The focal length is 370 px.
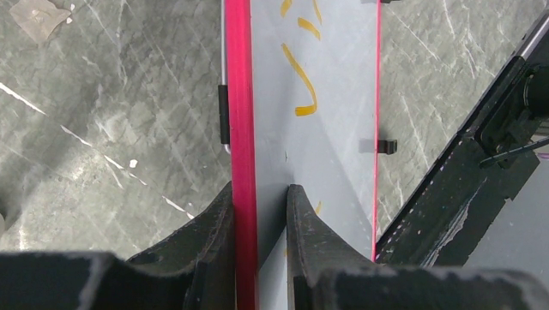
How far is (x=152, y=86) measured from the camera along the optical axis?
0.31 metres

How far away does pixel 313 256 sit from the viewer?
0.08 meters

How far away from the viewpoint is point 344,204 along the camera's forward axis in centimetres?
23.2

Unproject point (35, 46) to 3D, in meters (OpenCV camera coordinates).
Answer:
(-0.180, -0.082, 0.279)

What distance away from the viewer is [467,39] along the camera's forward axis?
1.346ft

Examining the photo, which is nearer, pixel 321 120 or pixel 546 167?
pixel 321 120

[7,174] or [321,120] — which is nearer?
[321,120]

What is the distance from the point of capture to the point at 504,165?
44.5 cm

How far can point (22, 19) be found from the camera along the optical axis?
27.3 cm

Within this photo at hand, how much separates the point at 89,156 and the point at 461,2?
0.41 meters

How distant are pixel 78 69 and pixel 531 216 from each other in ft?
1.81

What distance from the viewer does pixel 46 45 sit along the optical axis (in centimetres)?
28.1

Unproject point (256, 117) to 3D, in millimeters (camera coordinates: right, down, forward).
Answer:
(-5, -12, 114)

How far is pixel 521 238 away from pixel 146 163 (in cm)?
48.0

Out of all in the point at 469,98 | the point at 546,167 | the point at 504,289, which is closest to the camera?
the point at 504,289

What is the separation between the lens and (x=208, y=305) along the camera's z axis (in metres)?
0.07

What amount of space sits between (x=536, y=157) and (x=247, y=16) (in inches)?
19.80

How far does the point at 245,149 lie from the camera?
111 millimetres

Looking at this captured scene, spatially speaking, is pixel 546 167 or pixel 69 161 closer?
pixel 69 161

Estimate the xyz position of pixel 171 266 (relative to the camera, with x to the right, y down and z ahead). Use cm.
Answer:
(-2.0, 2.1, 7.1)

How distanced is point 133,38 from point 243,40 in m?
0.23

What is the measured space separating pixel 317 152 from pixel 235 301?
92 millimetres

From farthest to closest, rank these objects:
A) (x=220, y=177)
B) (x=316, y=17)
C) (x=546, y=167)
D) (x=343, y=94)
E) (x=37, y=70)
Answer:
(x=546, y=167), (x=220, y=177), (x=37, y=70), (x=343, y=94), (x=316, y=17)
